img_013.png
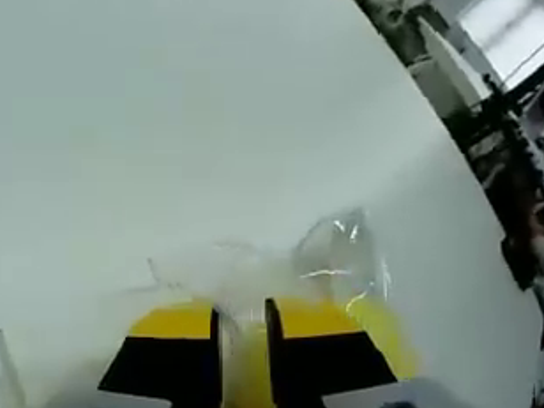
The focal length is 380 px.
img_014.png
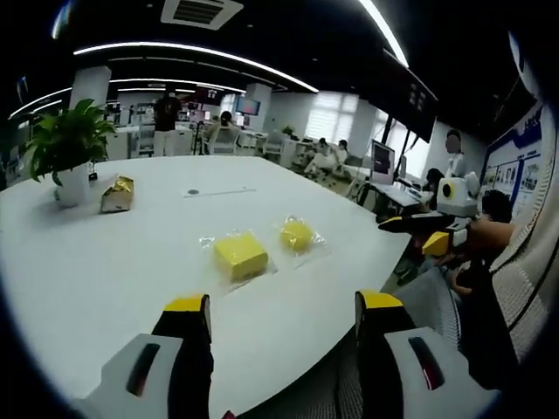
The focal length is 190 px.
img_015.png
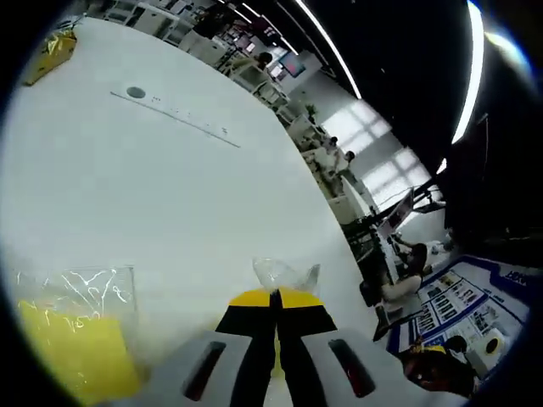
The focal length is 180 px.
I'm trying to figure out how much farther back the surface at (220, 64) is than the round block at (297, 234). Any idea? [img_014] 3.440 m
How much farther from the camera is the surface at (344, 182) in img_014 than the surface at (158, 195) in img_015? 4.414 m
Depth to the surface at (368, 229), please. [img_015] 0.729 m
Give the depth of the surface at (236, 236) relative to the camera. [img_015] 0.228 m
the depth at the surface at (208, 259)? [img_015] 0.176 m
